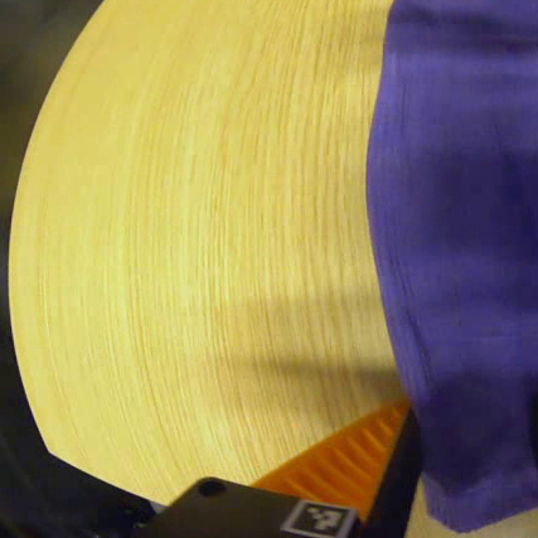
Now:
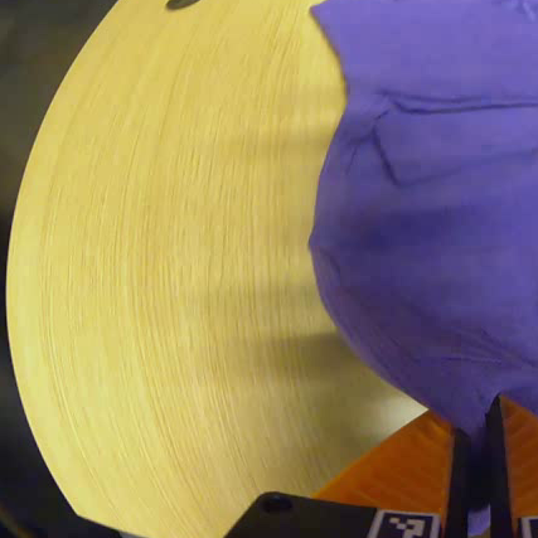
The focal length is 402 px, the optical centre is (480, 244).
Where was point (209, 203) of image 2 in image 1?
[257, 18]
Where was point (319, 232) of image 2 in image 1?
[394, 16]
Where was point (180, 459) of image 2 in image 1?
[151, 350]
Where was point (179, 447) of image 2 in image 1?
[151, 332]
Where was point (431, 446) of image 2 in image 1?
on the gripper
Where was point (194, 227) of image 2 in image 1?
[234, 43]
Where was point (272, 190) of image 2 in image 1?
out of view
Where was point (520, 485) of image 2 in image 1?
on the gripper
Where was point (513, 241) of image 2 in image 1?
out of view
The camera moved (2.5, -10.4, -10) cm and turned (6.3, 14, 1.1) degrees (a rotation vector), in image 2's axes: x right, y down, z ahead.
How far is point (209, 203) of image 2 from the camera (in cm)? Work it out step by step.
In image 1: (257, 18)
Lens distortion: too large to triangulate
Estimated depth ≈ 26.6 cm
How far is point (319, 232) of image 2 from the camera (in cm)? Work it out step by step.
In image 1: (394, 16)
Lens distortion: too large to triangulate
Estimated depth ≈ 27.3 cm
